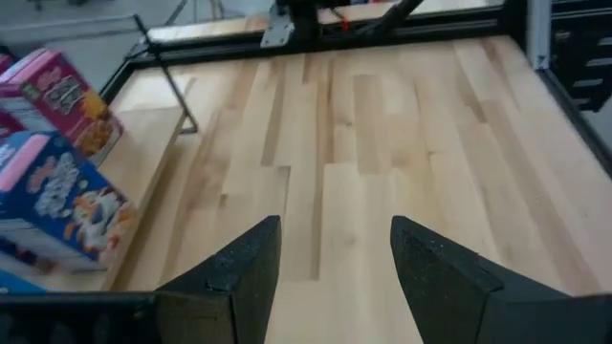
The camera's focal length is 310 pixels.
(1) Gripper needs to face the pink raisin bran box @ 50,99. What's the shift across and up/down? A rough figure will do.
Solution: 0.29 metres left; 0.02 metres up
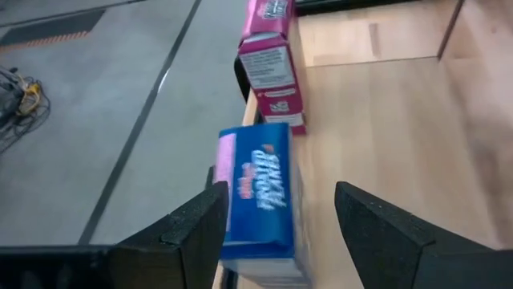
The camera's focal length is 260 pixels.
(2) Gripper needs to face the pink Raisin Bran cereal box @ 269,47. What's the shift across and up/down? A rough figure will do.
Solution: 0.00 metres left; 0.06 metres up
